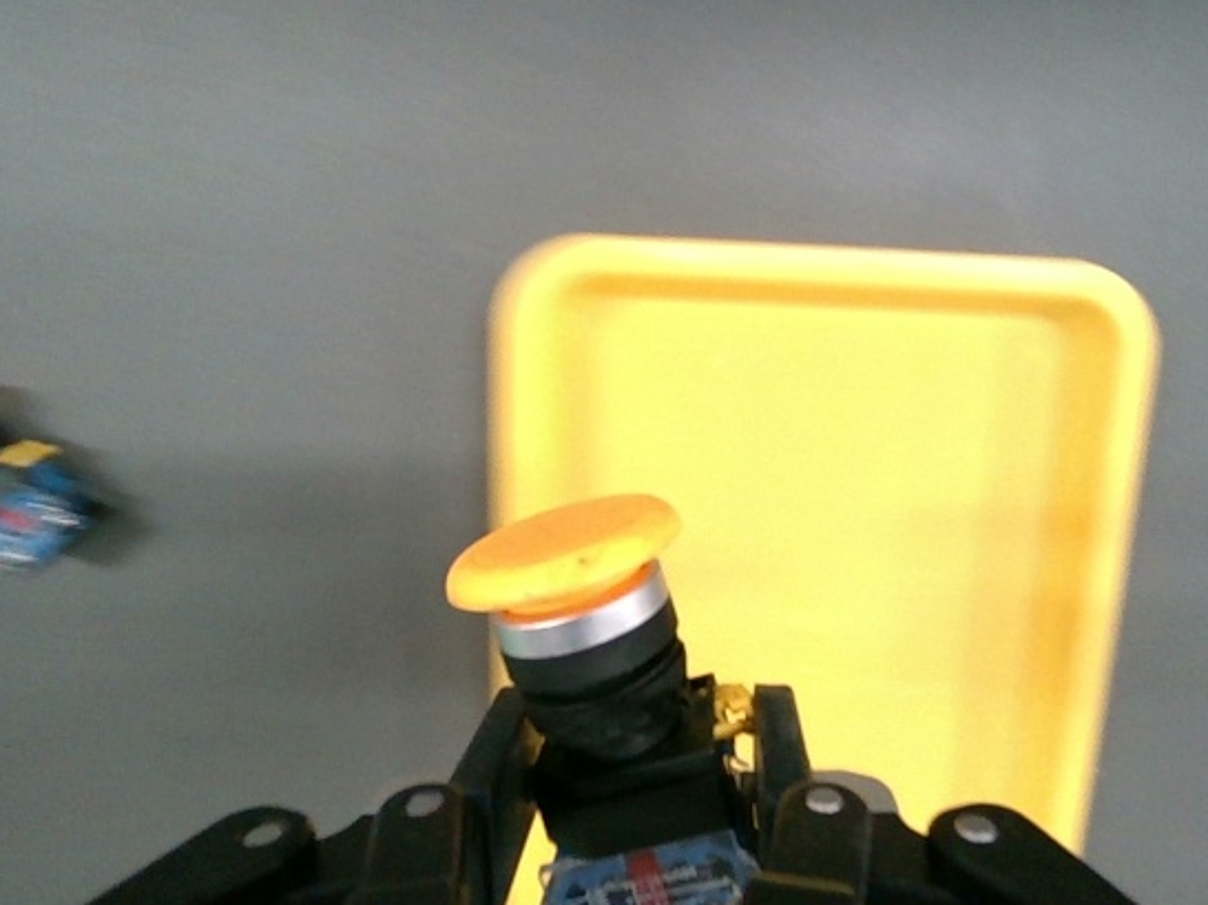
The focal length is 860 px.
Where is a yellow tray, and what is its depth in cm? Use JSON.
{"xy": [890, 441], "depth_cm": 37.9}
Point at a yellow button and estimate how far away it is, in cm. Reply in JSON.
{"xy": [556, 560], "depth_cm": 13.4}
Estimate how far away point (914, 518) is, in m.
0.387
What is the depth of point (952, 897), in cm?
10.2
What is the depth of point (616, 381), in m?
0.367
